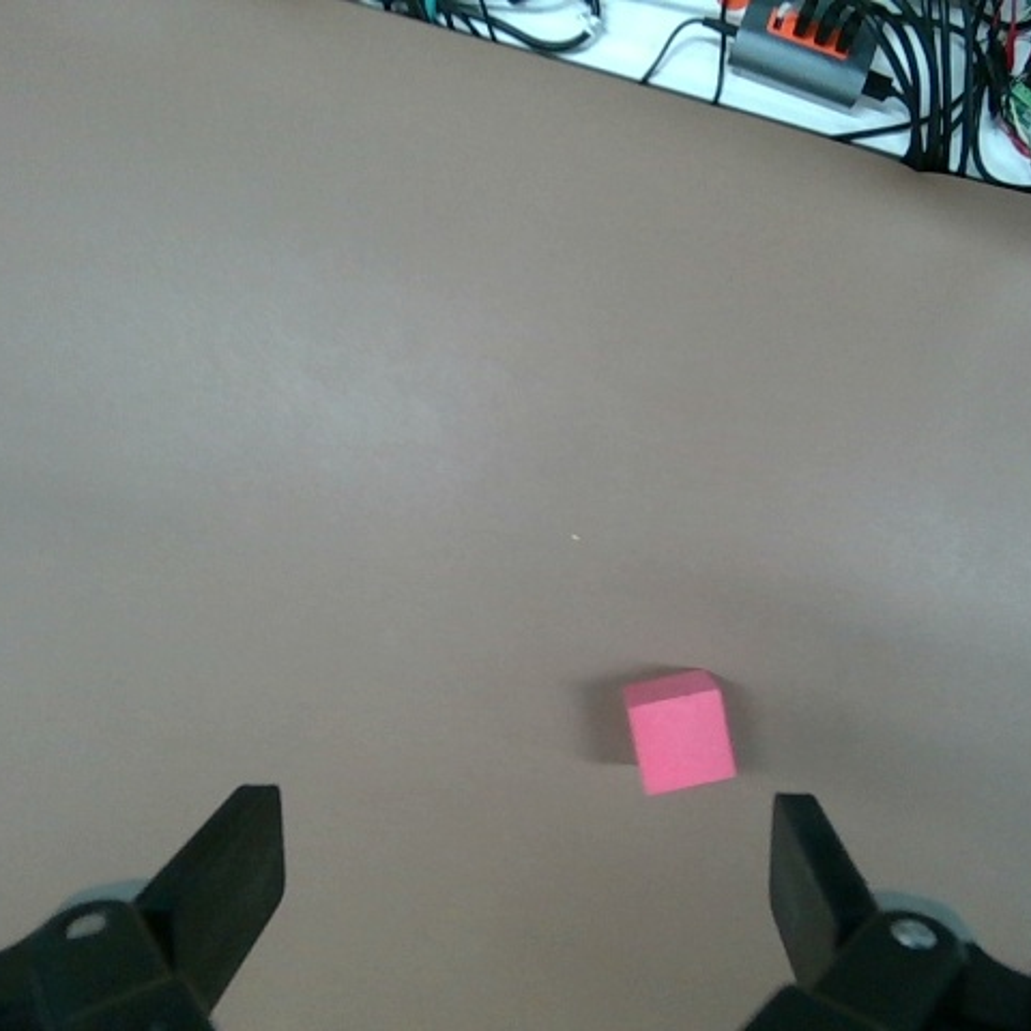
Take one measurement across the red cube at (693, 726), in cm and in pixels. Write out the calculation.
True size ≈ 6.3 cm
Endpoints: (633, 739), (730, 719)
Size in the image = sqrt((730 - 633)^2 + (739 - 719)^2) = 99 px
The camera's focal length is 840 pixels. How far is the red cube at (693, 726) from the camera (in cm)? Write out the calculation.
Depth = focal length * true size / size in the image = 840 * 6.3 / 99 = 53.5 cm
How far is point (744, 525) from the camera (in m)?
0.590
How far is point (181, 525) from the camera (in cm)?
58.6
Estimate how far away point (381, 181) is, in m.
0.580
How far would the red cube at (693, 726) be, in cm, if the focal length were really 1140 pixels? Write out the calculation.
Depth = focal length * true size / size in the image = 1140 * 6.3 / 99 = 72.5 cm
